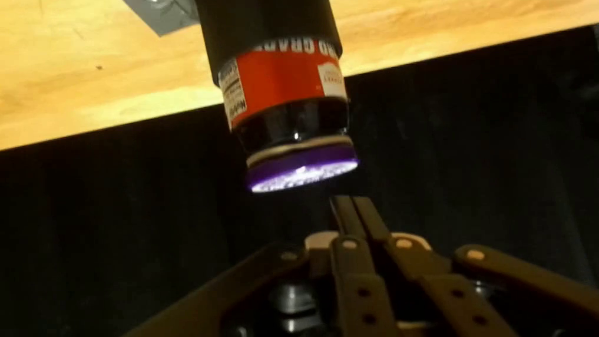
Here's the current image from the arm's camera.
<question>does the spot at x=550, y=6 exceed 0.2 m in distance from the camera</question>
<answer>Yes.</answer>
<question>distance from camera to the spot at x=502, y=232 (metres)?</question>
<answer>0.762</answer>
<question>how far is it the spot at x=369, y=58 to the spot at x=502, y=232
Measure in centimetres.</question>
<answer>45.6</answer>
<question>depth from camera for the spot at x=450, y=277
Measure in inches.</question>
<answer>4.2</answer>
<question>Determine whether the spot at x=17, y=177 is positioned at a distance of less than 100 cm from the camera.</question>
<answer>Yes.</answer>
